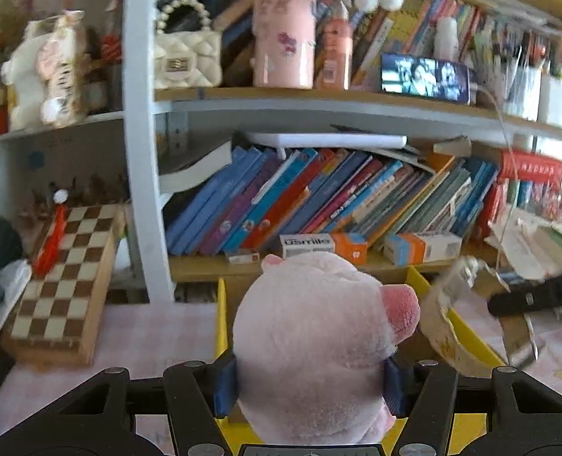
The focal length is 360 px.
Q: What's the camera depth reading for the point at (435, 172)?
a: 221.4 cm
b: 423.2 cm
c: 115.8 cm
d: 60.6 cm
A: d
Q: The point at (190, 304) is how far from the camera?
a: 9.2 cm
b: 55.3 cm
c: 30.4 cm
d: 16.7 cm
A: b
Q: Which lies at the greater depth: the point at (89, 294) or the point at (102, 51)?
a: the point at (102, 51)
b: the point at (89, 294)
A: a
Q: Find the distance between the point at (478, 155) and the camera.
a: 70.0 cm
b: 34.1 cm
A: a
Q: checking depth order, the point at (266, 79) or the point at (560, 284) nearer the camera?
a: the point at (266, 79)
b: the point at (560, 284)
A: b
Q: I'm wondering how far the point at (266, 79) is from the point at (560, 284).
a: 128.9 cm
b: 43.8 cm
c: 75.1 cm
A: b
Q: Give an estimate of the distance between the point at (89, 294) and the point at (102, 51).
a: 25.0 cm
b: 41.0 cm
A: b
